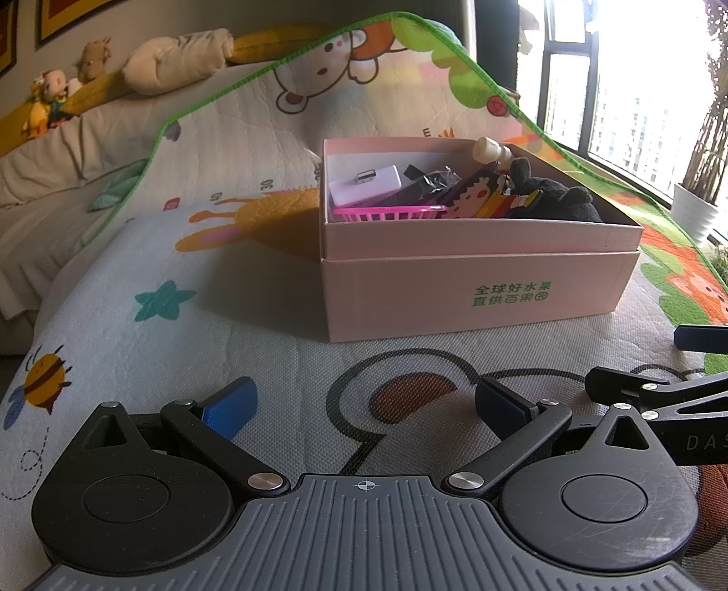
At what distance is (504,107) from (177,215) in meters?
0.560

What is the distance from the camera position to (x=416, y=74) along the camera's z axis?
0.483m

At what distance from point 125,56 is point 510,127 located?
1.366 metres

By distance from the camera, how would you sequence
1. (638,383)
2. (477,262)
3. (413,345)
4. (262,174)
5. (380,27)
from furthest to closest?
(262,174) → (380,27) → (413,345) → (477,262) → (638,383)

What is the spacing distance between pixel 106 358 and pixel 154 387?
0.152 feet

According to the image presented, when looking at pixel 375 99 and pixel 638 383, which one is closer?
pixel 638 383

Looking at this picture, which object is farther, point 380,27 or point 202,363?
point 380,27

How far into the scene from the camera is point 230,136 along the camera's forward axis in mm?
595

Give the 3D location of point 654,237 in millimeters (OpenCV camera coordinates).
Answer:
(358, -78, 302)

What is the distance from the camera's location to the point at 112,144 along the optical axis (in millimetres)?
897

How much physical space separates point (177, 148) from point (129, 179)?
14.5 centimetres

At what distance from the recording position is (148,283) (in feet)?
0.715

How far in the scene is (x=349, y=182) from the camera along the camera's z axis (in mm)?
219

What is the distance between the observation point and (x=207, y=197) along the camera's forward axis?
59.2 cm

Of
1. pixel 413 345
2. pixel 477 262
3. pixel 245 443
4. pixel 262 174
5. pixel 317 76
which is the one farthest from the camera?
pixel 262 174

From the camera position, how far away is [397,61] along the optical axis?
1.552ft

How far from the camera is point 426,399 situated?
0.152 metres

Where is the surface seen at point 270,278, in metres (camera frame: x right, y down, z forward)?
(-0.064, -0.015, 0.228)

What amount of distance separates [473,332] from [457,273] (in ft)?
0.145

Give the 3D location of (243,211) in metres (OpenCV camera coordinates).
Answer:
(-0.121, -0.088, 0.317)

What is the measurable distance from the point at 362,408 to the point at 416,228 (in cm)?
8.3

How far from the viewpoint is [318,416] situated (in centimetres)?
14.5

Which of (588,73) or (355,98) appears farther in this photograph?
(588,73)
